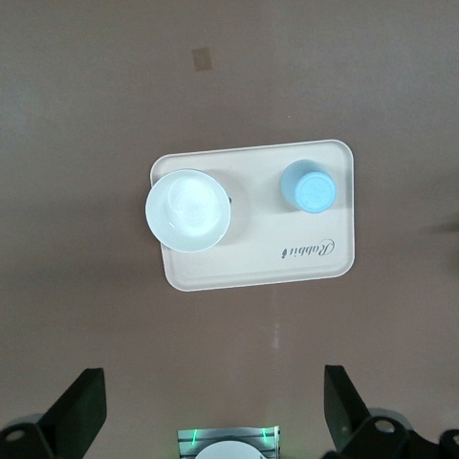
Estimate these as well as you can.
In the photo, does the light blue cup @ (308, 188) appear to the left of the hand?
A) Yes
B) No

B

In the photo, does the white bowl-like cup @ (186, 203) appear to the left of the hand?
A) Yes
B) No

A

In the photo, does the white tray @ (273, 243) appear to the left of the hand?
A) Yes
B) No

B

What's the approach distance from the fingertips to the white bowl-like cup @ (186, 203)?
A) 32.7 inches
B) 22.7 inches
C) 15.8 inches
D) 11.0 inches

C

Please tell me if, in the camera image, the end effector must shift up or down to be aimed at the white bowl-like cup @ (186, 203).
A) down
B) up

B

